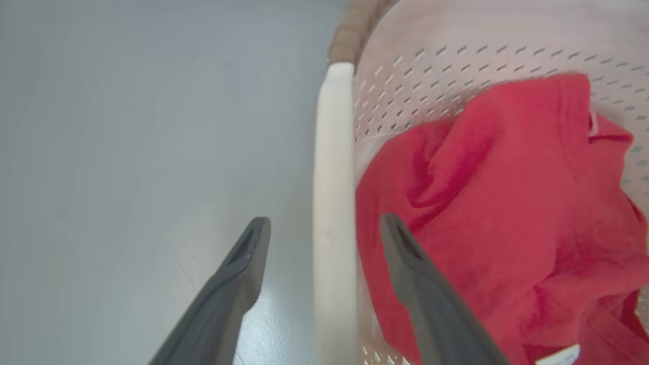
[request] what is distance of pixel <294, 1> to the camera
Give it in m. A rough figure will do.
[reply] Approximately 0.30 metres.
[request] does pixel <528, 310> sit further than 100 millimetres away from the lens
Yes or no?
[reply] Yes.
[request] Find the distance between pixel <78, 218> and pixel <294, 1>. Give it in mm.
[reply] The distance is about 300 millimetres.
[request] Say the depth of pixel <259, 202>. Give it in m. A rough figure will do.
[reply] Close to 0.26 metres.
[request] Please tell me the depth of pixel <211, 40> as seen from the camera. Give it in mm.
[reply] 288 millimetres.
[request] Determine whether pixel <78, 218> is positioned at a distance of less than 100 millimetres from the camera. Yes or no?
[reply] No.
